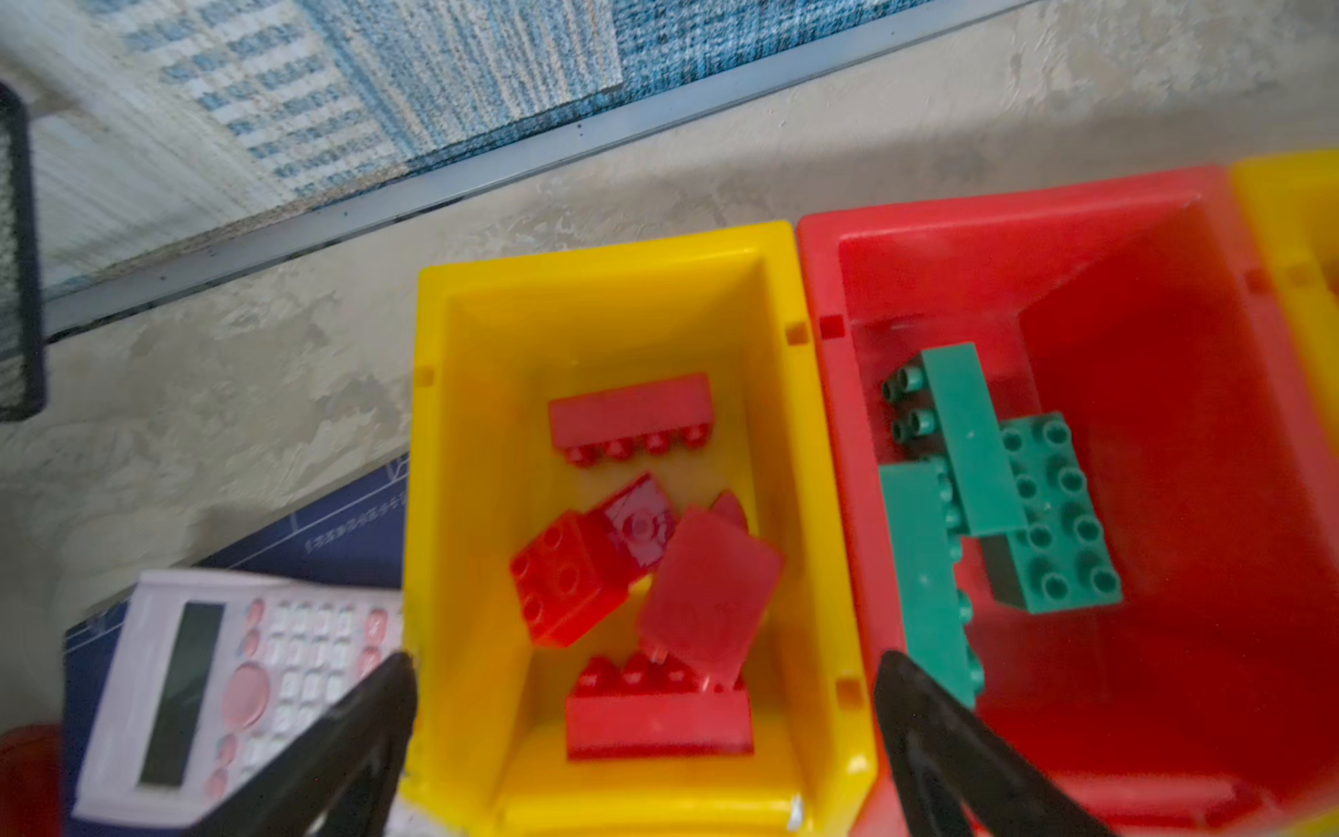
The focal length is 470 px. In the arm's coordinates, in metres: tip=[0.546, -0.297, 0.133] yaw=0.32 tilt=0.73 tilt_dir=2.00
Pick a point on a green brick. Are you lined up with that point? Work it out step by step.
Green brick: pixel (1048, 565)
Going straight down, the gripper lands at: (653, 635)
Error right in the picture ≈ 0.138 m
Error up in the picture ≈ 0.015 m
Picture right, in the arm's axes = (cos(yaw), sin(yaw)) = (cos(0.32), sin(0.32)) = (0.949, 0.315)
Picture up, in the arm's axes = (-sin(yaw), cos(yaw)) = (-0.315, 0.949)
Move = error right × picture right + error up × picture up = 0.138 × (0.949, 0.315) + 0.015 × (-0.315, 0.949) = (0.126, 0.058) m
New position = tip + move = (0.546, -0.297) + (0.126, 0.058) = (0.672, -0.239) m
Length of the move = √(0.126² + 0.058²) = 0.139 m
Lined up (within 0.02 m)? 0.139 ≥ 0.02, so no
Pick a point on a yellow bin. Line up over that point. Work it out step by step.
Yellow bin: pixel (537, 329)
Going straight down, the gripper lands at: (653, 635)
Error right in the picture ≈ -0.044 m
Error up in the picture ≈ 0.097 m
Picture right, in the arm's axes = (cos(yaw), sin(yaw)) = (cos(0.32), sin(0.32)) = (0.949, 0.315)
Picture up, in the arm's axes = (-sin(yaw), cos(yaw)) = (-0.315, 0.949)
Move = error right × picture right + error up × picture up = -0.044 × (0.949, 0.315) + 0.097 × (-0.315, 0.949) = (-0.072, 0.078) m
New position = tip + move = (0.546, -0.297) + (-0.072, 0.078) = (0.474, -0.219) m
Length of the move = √((-0.072)² + 0.078²) = 0.106 m
Lined up to begin with (within 0.02 m)? 0.106 ≥ 0.02, so no
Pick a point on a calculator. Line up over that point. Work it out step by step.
Calculator: pixel (239, 649)
Going straight down, the gripper lands at: (653, 635)
Error right in the picture ≈ -0.167 m
Error up in the picture ≈ -0.014 m
Picture right, in the arm's axes = (cos(yaw), sin(yaw)) = (cos(0.32), sin(0.32)) = (0.949, 0.315)
Picture up, in the arm's axes = (-sin(yaw), cos(yaw)) = (-0.315, 0.949)
Move = error right × picture right + error up × picture up = -0.167 × (0.949, 0.315) + (-0.014) × (-0.315, 0.949) = (-0.154, -0.066) m
New position = tip + move = (0.546, -0.297) + (-0.154, -0.066) = (0.392, -0.363) m
Length of the move = √((-0.154)² + (-0.066)²) = 0.168 m
Lined up to begin with (within 0.02 m)? 0.168 ≥ 0.02, so no
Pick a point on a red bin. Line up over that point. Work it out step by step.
Red bin: pixel (1164, 699)
Going straight down, the gripper lands at: (653, 635)
Error right in the picture ≈ 0.164 m
Error up in the picture ≈ -0.023 m
Picture right, in the arm's axes = (cos(yaw), sin(yaw)) = (cos(0.32), sin(0.32)) = (0.949, 0.315)
Picture up, in the arm's axes = (-sin(yaw), cos(yaw)) = (-0.315, 0.949)
Move = error right × picture right + error up × picture up = 0.164 × (0.949, 0.315) + (-0.023) × (-0.315, 0.949) = (0.163, 0.030) m
New position = tip + move = (0.546, -0.297) + (0.163, 0.030) = (0.709, -0.267) m
Length of the move = √(0.163² + 0.030²) = 0.166 m
Lined up to begin with (within 0.02 m)? 0.166 ≥ 0.02, so no
